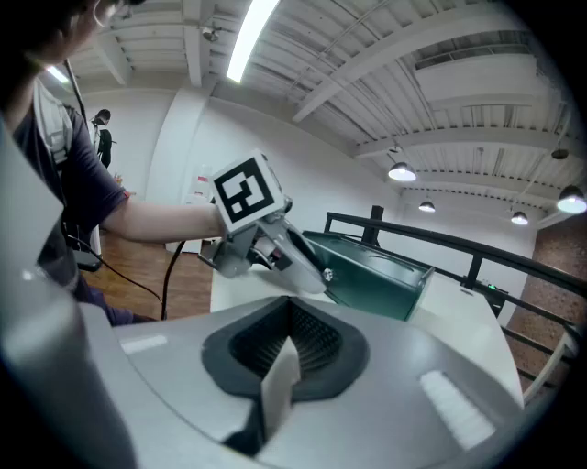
Which one is less deep in the scene, pixel x=331, y=142 or pixel x=285, y=118? Answer in JSON.
Answer: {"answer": "pixel x=285, y=118"}
distance pixel x=285, y=118 and pixel x=382, y=287
In meters, please. Answer in JSON.
Answer: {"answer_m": 3.60}
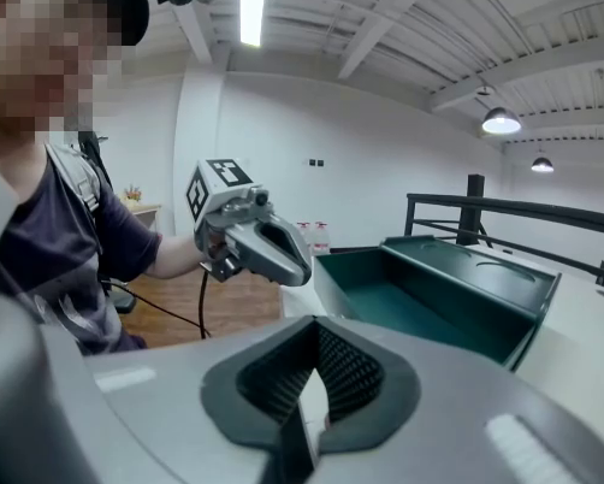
Which one is less deep in the scene, pixel x=434, y=158 or pixel x=274, y=83? Answer in JSON.
Answer: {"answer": "pixel x=274, y=83"}
distance pixel x=274, y=83 and pixel x=356, y=112
In meters, please. Answer in JSON.
Answer: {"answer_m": 1.44}
